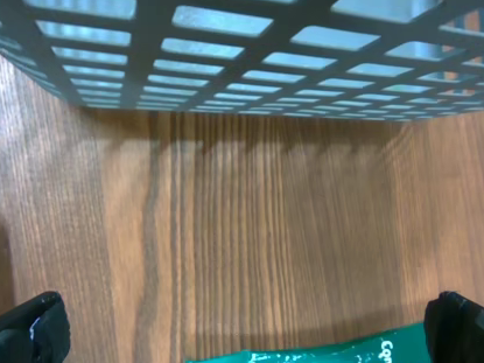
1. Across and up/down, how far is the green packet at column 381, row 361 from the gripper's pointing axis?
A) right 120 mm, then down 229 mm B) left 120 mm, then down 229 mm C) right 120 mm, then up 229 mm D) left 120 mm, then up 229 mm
A
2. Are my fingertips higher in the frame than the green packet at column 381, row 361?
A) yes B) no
A
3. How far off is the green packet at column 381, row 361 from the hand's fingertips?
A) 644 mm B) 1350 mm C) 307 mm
C
